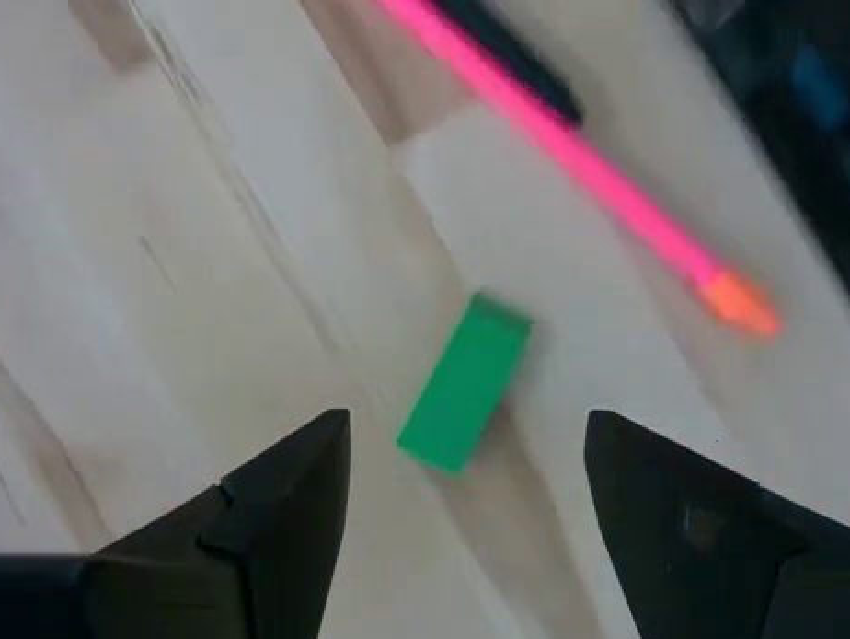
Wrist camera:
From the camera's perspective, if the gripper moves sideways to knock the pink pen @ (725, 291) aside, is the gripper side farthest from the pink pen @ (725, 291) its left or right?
left
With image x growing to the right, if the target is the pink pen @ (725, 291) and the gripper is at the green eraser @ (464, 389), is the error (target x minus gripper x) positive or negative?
positive
